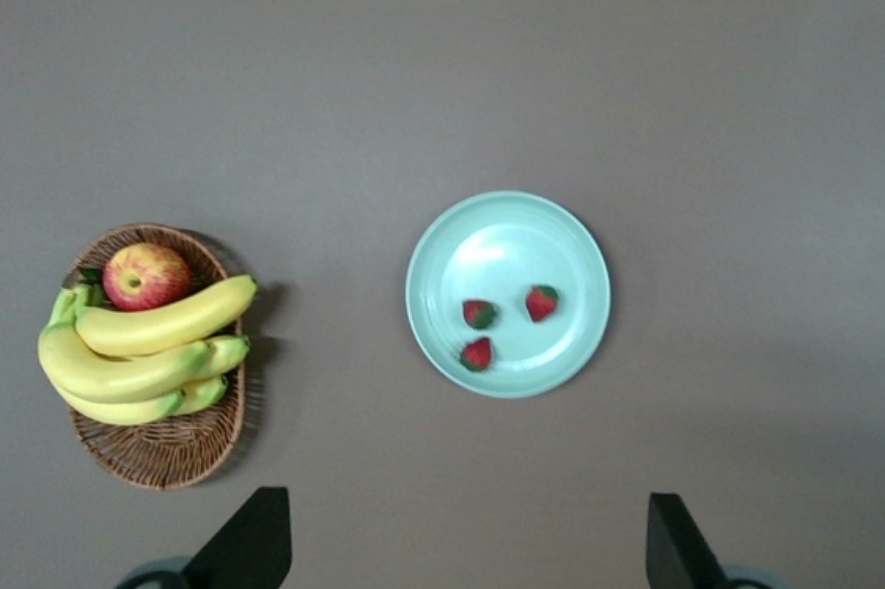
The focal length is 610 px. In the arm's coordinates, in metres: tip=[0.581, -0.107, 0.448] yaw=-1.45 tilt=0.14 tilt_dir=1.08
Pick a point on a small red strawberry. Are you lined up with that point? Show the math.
Small red strawberry: at (477, 354)
Spot straight below the gripper: (549, 354)
Offset right in the image ≈ -0.069 m
Offset up in the image ≈ 0.003 m
Image right, in the arm's axes = (cos(yaw), sin(yaw)) = (cos(-1.45), sin(-1.45)) = (0.121, -0.993)
Image up, in the arm's axes = (-sin(yaw), cos(yaw)) = (0.993, 0.121)
Move = offset right * image right + offset up * image up = -0.069 * (0.121, -0.993) + 0.003 * (0.993, 0.121) = (-0.005, 0.069) m
Goal = tip + move = (0.581, -0.107) + (-0.005, 0.069) = (0.576, -0.038) m
Distance to move = sqrt((-0.005)^2 + 0.069^2) = 0.069 m
Lined up (within 0.02 m)? 0.069 >= 0.02, so no
